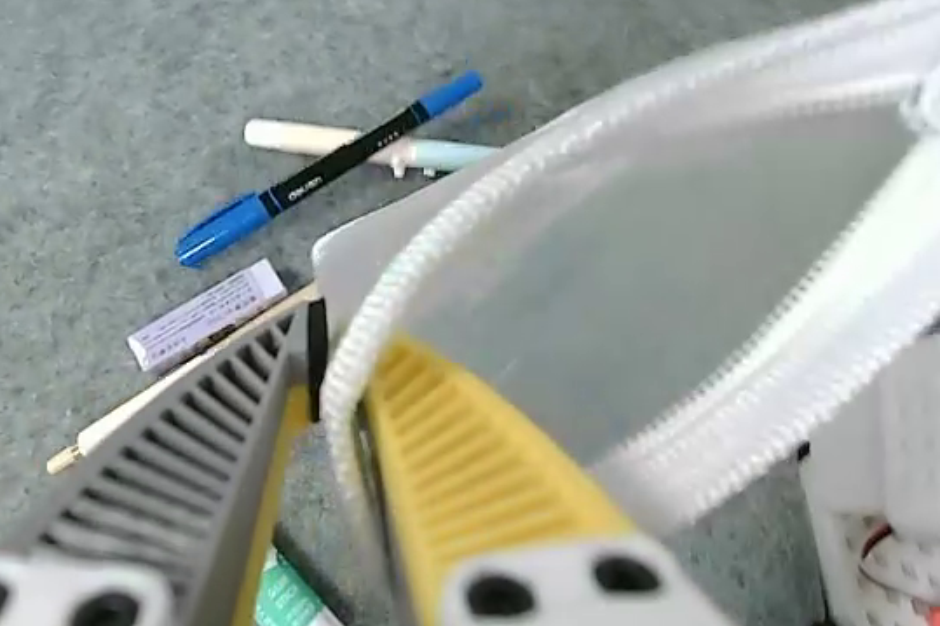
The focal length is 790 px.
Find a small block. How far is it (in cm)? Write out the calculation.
Pixel: (210, 316)
Edges: (135, 360), (278, 277)
Apparent span = sqrt((278 - 135)**2 + (360 - 277)**2) = 165 px
Real span ~ 6.2 cm
Depth = focal length * real span / apparent span = 790 * 6.2 / 165 = 29.7 cm
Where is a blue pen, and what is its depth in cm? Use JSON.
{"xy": [332, 168], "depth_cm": 31.7}
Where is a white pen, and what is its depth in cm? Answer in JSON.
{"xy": [286, 136], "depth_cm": 33.1}
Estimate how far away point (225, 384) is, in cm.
10.9
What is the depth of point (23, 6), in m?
0.37
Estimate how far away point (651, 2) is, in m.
0.36
